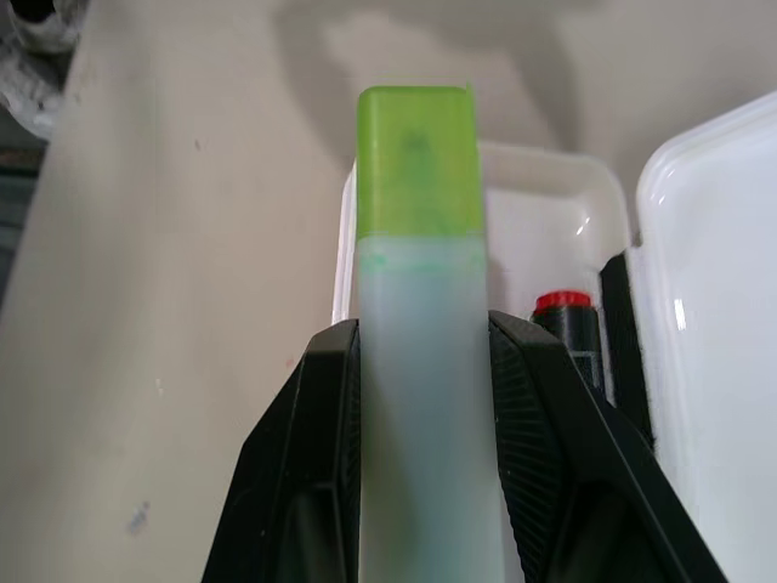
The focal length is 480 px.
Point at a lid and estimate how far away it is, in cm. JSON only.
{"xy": [417, 160], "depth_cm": 9.6}
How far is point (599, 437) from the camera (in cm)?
6.2
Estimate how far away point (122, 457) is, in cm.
12.5
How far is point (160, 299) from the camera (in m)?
0.14
